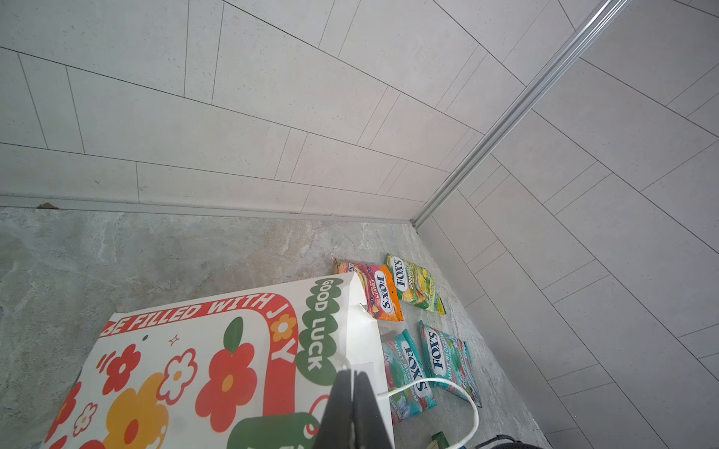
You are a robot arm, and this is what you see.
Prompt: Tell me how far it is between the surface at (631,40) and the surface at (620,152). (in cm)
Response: roughly 21.5 cm

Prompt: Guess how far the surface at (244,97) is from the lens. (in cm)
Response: 41.8 cm, roughly.

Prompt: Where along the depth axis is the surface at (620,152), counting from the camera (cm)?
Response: I'd estimate 53.8 cm.

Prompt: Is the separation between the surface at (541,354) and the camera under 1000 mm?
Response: yes

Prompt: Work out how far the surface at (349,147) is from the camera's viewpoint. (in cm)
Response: Somewhere near 58.0 cm.

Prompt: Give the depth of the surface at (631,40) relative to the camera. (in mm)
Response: 526 mm from the camera.

